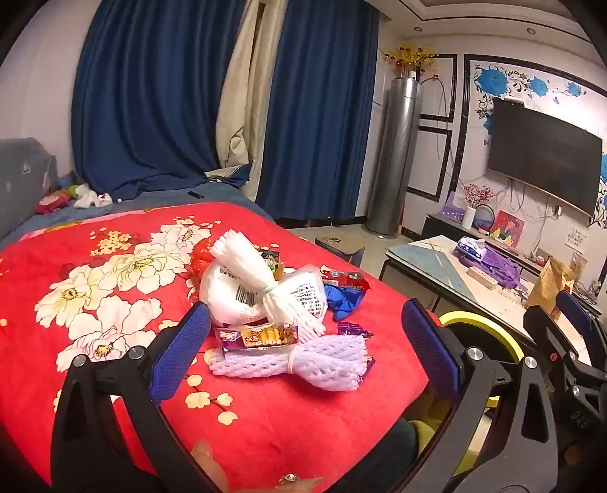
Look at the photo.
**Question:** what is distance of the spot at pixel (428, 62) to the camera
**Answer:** around 1.84 m

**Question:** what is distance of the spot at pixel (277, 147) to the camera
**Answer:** around 1.82 m

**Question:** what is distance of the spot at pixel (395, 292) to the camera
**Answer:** around 0.40 m

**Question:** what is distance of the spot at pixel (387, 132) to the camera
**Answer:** around 2.19 m

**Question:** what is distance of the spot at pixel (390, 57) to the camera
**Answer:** around 1.97 m

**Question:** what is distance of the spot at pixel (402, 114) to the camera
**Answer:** around 2.01 m

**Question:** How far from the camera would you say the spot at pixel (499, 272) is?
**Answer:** around 0.82 m

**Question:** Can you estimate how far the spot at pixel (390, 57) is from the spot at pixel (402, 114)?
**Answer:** around 0.84 m

